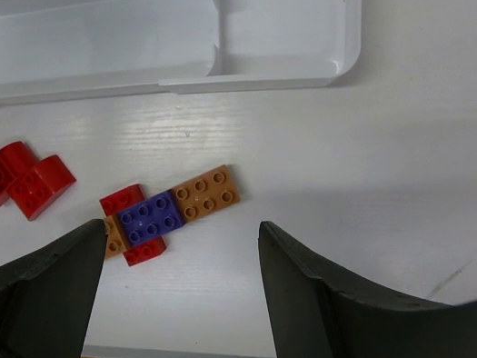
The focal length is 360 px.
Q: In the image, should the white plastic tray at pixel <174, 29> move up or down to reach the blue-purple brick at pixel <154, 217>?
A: down
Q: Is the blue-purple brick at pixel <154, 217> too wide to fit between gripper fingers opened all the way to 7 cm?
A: no
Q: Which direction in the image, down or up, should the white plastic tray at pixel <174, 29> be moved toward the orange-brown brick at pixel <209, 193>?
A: down
